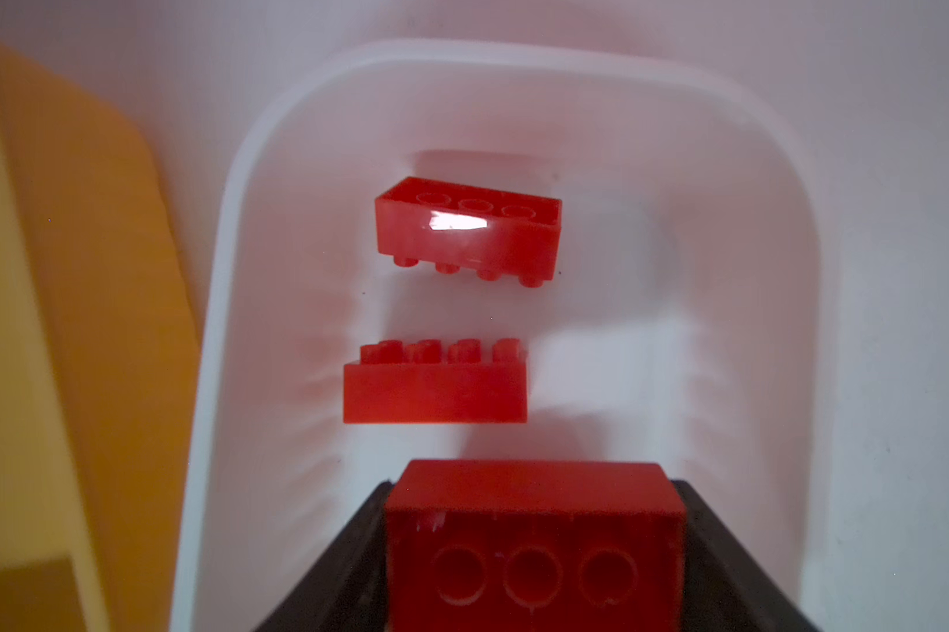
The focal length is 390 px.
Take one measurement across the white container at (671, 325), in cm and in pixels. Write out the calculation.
Real size ≈ 16.0 cm
Edge pixels: (206, 325), (820, 380)
Size in pixels = √((820 - 206)² + (380 - 325)²) = 616 px
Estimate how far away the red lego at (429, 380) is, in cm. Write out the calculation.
Real size ≈ 6.3 cm
Edge pixels: (343, 381), (526, 380)
Size in pixels = √((526 - 343)² + (381 - 380)²) = 183 px
Depth = focal length · real size / size in pixels = 390 · 6.3 / 183 = 13.4 cm
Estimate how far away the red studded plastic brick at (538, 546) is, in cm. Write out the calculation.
Real size ≈ 5.5 cm
Edge pixels: (387, 546), (683, 546)
Size in pixels = 683 - 387 = 296 px
Depth = focal length · real size / size in pixels = 390 · 5.5 / 296 = 7.2 cm
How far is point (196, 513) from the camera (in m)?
0.10
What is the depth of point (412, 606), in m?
0.07
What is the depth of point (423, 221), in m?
0.14
